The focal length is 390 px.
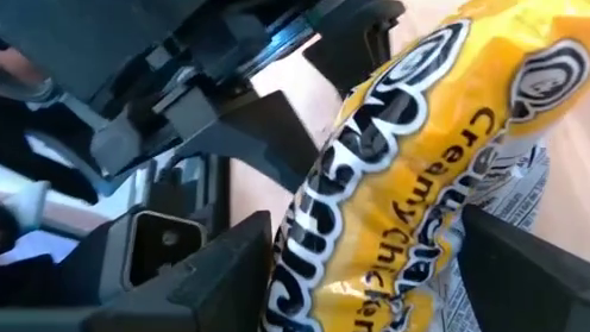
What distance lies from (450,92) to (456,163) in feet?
0.045

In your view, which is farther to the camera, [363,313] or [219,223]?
[219,223]

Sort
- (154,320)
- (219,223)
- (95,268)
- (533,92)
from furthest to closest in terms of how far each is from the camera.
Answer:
(219,223) → (95,268) → (533,92) → (154,320)

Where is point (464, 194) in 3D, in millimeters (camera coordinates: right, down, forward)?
(35, 6, 77)

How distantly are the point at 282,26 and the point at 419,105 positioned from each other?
0.077 metres

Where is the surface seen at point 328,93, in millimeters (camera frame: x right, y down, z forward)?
(19, -41, 216)

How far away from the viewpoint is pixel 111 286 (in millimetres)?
186

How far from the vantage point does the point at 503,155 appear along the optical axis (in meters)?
0.083

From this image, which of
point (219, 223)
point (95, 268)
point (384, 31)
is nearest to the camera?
point (384, 31)

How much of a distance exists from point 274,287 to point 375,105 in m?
0.042

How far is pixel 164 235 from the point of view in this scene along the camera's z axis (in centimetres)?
20.8

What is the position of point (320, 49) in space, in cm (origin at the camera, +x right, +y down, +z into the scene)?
(0.8, -3.7, 12.3)

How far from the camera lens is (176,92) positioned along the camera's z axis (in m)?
0.136

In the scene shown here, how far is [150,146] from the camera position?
148mm

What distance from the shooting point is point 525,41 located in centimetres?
6.4

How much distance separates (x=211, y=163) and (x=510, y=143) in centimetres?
21.1

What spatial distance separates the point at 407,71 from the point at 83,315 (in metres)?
0.062

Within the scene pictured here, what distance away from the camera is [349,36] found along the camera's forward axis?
4.69 inches

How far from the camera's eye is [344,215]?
2.89 inches

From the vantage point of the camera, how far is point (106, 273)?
19.2 centimetres

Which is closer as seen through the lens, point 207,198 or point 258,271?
point 258,271

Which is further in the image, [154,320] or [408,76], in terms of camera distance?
[408,76]

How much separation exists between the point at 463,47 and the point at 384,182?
2.8cm
